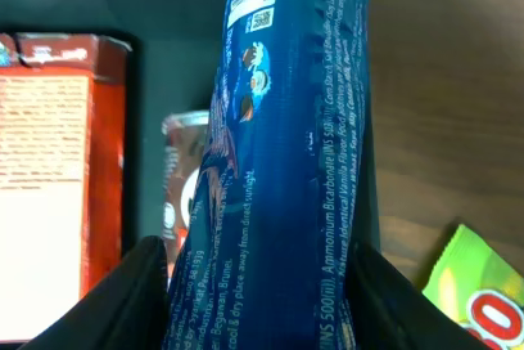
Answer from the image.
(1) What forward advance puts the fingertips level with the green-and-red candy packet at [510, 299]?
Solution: about 9 centimetres
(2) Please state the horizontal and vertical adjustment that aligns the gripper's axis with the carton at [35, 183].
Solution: 10 centimetres left, then 4 centimetres down
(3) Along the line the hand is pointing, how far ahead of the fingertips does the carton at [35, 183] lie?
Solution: about 9 centimetres
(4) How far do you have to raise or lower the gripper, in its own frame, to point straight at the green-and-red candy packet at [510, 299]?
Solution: 11 centimetres down
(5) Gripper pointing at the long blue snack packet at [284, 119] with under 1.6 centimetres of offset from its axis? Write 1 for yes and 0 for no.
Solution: 0
